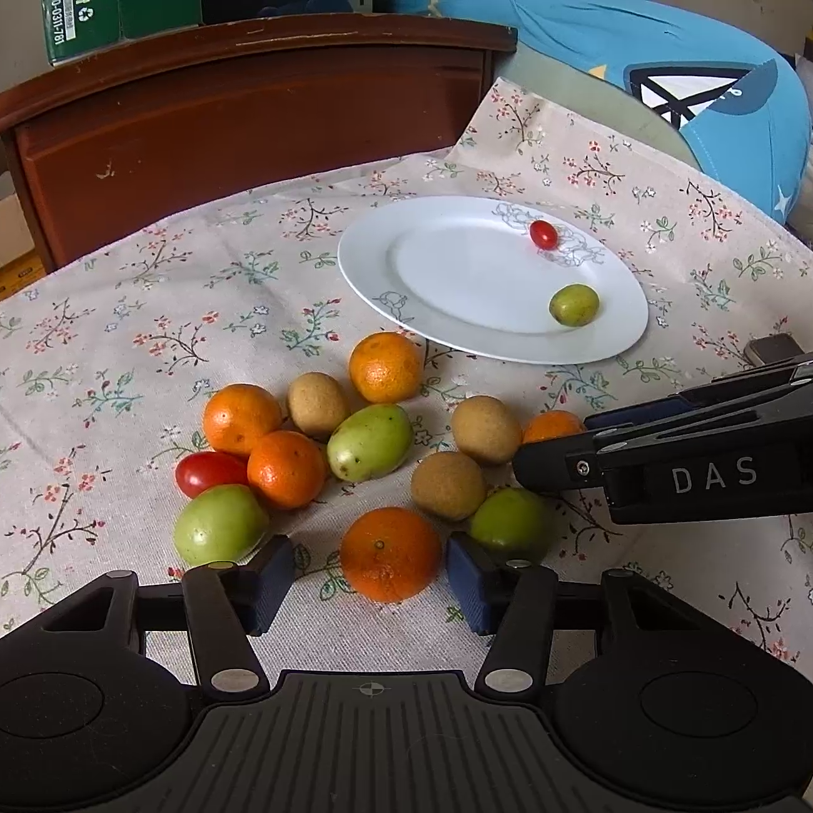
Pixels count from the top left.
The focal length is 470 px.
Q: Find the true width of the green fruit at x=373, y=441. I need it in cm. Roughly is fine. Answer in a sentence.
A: To grasp the green fruit at x=373, y=441, the gripper must open about 3 cm.
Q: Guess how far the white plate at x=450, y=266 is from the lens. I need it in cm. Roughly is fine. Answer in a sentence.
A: In camera coordinates, the white plate at x=450, y=266 has a depth of 29 cm.
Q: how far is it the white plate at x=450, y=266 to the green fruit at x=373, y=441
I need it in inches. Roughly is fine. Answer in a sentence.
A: The real-world distance between the white plate at x=450, y=266 and the green fruit at x=373, y=441 is approximately 7 in.
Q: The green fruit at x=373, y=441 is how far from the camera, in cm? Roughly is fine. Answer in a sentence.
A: The camera sees the green fruit at x=373, y=441 at a depth of 18 cm.
